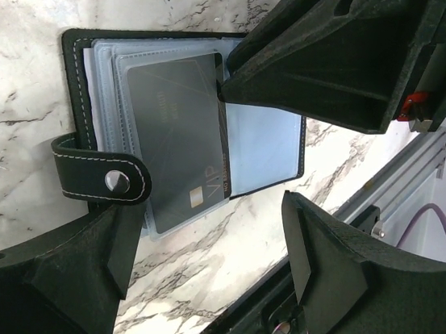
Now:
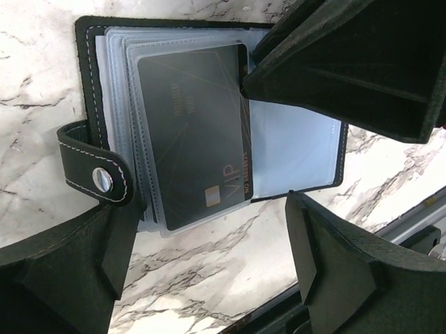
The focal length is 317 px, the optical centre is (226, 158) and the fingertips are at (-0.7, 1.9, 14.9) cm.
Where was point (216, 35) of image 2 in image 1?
[195, 45]
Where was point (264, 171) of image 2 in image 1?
[239, 169]
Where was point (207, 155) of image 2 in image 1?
[190, 158]
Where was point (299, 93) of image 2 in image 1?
[275, 96]
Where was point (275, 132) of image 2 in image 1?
[248, 132]
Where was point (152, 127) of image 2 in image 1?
[140, 135]
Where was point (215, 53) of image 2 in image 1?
[195, 62]
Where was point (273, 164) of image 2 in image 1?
[246, 162]
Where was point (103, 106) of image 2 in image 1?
[92, 117]
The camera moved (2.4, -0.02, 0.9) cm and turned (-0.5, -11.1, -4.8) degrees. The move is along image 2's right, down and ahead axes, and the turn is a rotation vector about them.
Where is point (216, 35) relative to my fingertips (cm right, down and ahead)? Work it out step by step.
Match in image 1: (195, 45)
Lens distortion: small
With the camera's turn undone = (195, 45) rotated by (0.5, 11.1, 4.8) degrees = (266, 42)
Parallax in x = 266 − 216 = 50 px
Pixels from centre = 266 − 226 = 40 px
Depth = (focal length × move right − pixels from centre × move ahead) / parallax = (317 × 2.4 − 40 × 0.9) / 50 = (760.8 − 36) / 50 = 724.8 / 50 = 14.5 cm
Right of the camera = (x − centre x) × depth / focal length = (216 − 226) × 14.5 / 317 = -0.5 cm
Down from the camera = (y − centre y) × depth / focal length = (35 − 158) × 14.5 / 317 = -5.6 cm
From the fingertips = (right, down, depth) − fingertips = (-0.5, -5.6, 14.5) − (-0.7, 1.9, 14.9) = (0.2, -7.5, -0.4) cm
Between the fingers? no
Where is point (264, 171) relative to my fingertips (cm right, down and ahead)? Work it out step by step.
Match in image 1: (239, 169)
Lens distortion: small
With the camera's turn undone = (239, 169) rotated by (0.5, 11.1, 4.8) degrees = (301, 170)
Parallax in x = 301 − 264 = 37 px
Pixels from centre = 301 − 226 = 75 px
Depth = (focal length × move right − pixels from centre × move ahead) / parallax = (317 × 2.4 − 75 × 0.9) / 37 = (760.8 − 67.5) / 37 = 693.3 / 37 = 18.7 cm
Right of the camera = (x − centre x) × depth / focal length = (264 − 226) × 18.7 / 317 = 2.2 cm
Down from the camera = (y − centre y) × depth / focal length = (171 − 158) × 18.7 / 317 = 0.8 cm
From the fingertips = (right, down, depth) − fingertips = (2.2, 0.8, 18.7) − (-0.7, 1.9, 14.9) = (2.9, -1.1, 3.8) cm
Between the fingers? no
